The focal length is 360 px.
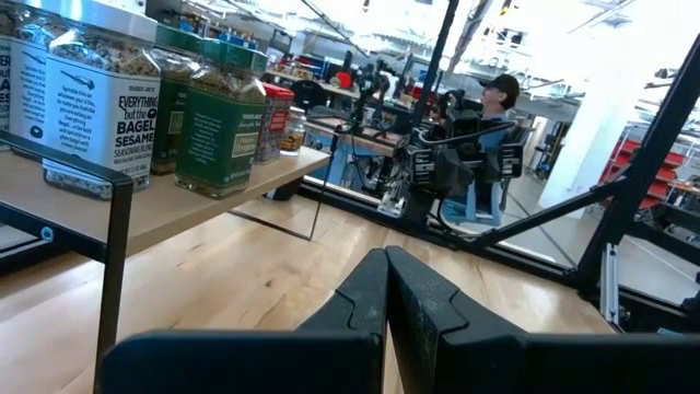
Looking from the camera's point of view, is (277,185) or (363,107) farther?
(363,107)

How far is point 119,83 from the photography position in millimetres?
192

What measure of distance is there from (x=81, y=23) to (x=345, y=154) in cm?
248.4

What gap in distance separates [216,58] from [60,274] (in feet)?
0.970

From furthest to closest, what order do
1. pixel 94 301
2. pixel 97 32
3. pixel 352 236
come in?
1. pixel 352 236
2. pixel 94 301
3. pixel 97 32

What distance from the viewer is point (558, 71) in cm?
418.4

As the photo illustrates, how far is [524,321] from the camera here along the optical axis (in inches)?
20.89

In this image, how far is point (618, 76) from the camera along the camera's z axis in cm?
406.2

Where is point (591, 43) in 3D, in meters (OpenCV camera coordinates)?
(2.786, -1.831, 4.082)

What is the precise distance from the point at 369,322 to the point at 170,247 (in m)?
0.467

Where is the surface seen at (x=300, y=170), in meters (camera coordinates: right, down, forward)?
(-0.062, -0.036, 0.425)

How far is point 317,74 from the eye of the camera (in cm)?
378.7

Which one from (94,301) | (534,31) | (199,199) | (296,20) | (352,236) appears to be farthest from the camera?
(534,31)

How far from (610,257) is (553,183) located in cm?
426.2

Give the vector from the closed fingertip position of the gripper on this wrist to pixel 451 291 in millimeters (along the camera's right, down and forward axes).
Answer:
(10, 0, -36)

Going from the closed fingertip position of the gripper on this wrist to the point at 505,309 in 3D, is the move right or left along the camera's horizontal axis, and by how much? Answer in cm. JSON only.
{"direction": "right", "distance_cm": 22.9}

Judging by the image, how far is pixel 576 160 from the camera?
427.4 centimetres

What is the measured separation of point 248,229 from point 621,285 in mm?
810

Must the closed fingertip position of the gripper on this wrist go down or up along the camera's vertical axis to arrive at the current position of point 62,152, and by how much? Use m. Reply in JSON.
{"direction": "up", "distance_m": 0.043}

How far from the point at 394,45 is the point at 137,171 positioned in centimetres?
401.8

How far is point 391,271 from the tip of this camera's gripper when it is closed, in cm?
2.2

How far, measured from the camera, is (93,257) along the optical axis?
0.567 feet

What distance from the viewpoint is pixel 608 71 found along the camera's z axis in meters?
4.079

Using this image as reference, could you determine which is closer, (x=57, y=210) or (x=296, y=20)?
(x=57, y=210)

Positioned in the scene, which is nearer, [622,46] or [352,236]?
[352,236]

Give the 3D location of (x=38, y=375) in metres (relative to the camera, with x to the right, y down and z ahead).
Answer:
(-0.227, 0.127, 0.254)

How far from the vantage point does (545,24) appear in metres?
4.075
